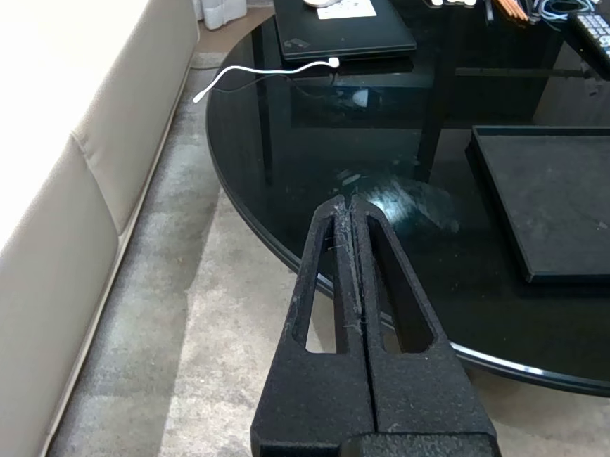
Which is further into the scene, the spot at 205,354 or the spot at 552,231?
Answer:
spot at 205,354
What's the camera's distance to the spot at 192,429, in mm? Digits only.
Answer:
785
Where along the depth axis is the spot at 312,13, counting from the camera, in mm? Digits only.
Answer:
872
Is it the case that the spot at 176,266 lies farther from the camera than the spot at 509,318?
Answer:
Yes
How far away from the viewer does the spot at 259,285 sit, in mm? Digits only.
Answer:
1004
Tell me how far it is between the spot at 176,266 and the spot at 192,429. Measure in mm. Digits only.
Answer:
381
